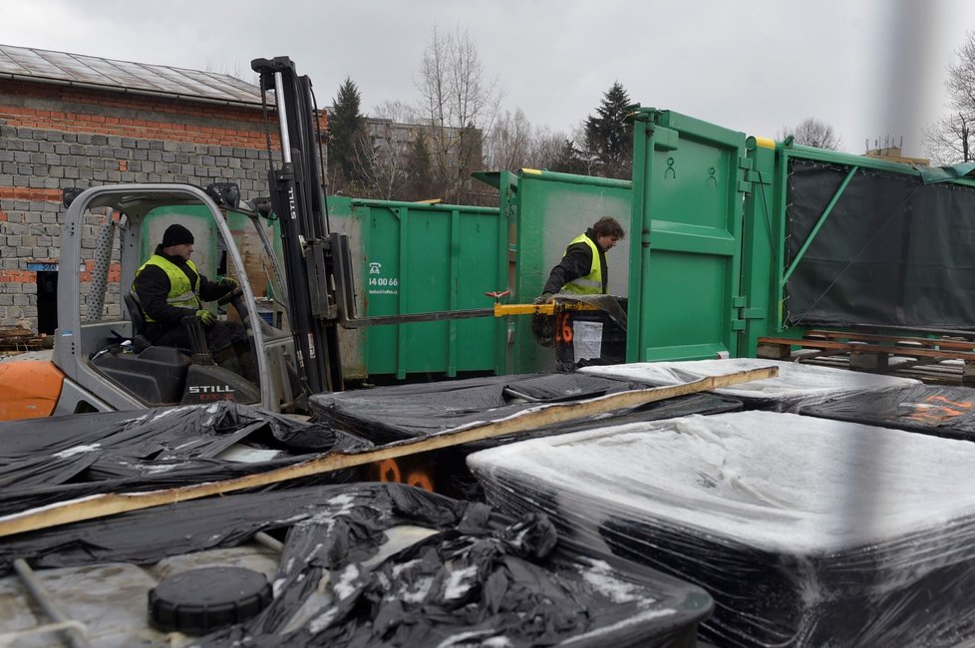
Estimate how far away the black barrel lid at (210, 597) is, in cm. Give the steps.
Edge pixels: (148, 617), (270, 582)
Real span ≈ 22.0 cm
Apparent span = √((270 − 148)² + (617 − 582)²) = 127 px
Focal length ≈ 790 px
Depth = focal length × real span ÷ apparent span = 790 × 22.0 ÷ 127 = 136.9 cm
